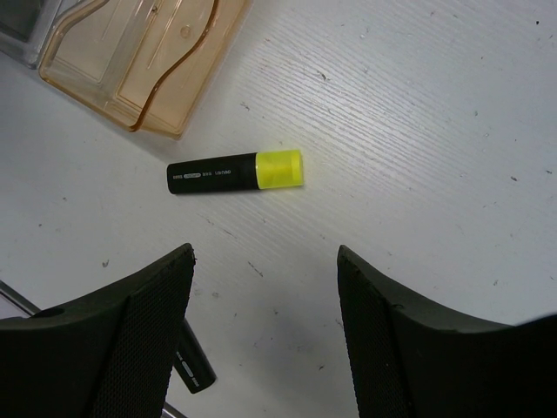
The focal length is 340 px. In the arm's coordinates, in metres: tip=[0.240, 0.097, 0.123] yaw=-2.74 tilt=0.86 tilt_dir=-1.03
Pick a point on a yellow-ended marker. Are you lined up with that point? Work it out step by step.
Yellow-ended marker: at (236, 171)
Going straight down, the gripper lands at: (295, 230)
Offset right in the image ≈ -0.042 m
Offset up in the image ≈ 0.044 m
Image right, in the arm's axes = (cos(yaw), sin(yaw)) = (cos(-2.74), sin(-2.74)) = (-0.920, -0.391)
Image up, in the arm's axes = (-sin(yaw), cos(yaw)) = (0.391, -0.920)
Move = offset right · image right + offset up · image up = -0.042 · (-0.920, -0.391) + 0.044 · (0.391, -0.920) = (0.056, -0.024) m
Target = tip + move = (0.240, 0.097) + (0.056, -0.024) = (0.296, 0.073) m
Distance to move = √(0.056² + (-0.024)²) = 0.061 m
Lined up (within 0.02 m)? 0.061 ≥ 0.02, so no
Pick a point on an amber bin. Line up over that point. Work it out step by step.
Amber bin: at (131, 52)
Going straight down, the gripper lands at: (295, 230)
Offset right in the image ≈ -0.134 m
Offset up in the image ≈ 0.142 m
Image right, in the arm's axes = (cos(yaw), sin(yaw)) = (cos(-2.74), sin(-2.74)) = (-0.920, -0.391)
Image up, in the arm's axes = (-sin(yaw), cos(yaw)) = (0.391, -0.920)
Move = offset right · image right + offset up · image up = -0.134 · (-0.920, -0.391) + 0.142 · (0.391, -0.920) = (0.179, -0.078) m
Target = tip + move = (0.240, 0.097) + (0.179, -0.078) = (0.419, 0.019) m
Distance to move = √(0.179² + (-0.078)²) = 0.195 m
Lined up before the move (within 0.02 m)? 0.195 ≥ 0.02, so no
